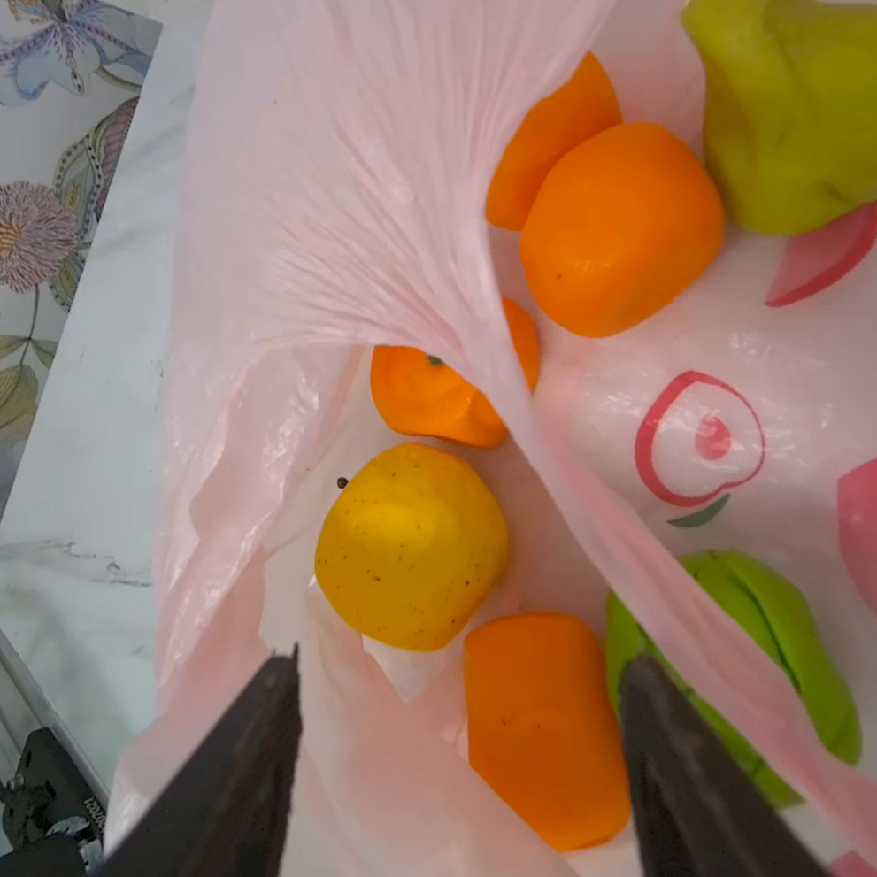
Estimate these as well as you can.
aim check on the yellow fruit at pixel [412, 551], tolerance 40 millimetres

Nope.

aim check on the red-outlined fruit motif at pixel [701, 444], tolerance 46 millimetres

Nope.

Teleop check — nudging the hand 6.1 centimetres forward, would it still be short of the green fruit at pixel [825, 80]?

Yep.

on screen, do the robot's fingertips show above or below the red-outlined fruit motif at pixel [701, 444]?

Below.

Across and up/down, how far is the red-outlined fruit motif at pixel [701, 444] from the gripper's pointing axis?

Right 0.094 metres, then down 0.043 metres.

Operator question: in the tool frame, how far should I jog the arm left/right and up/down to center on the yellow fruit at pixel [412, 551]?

Left 0.017 metres, then down 0.069 metres.

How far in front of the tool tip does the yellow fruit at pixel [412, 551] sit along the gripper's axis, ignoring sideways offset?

0.104 metres.

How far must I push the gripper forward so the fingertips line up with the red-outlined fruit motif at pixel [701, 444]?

0.131 metres.

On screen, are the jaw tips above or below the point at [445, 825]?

Above.

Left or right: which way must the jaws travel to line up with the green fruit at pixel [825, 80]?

Right.

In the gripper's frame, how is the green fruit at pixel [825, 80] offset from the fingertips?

Right 0.109 metres, then up 0.078 metres, then forward 0.131 metres.

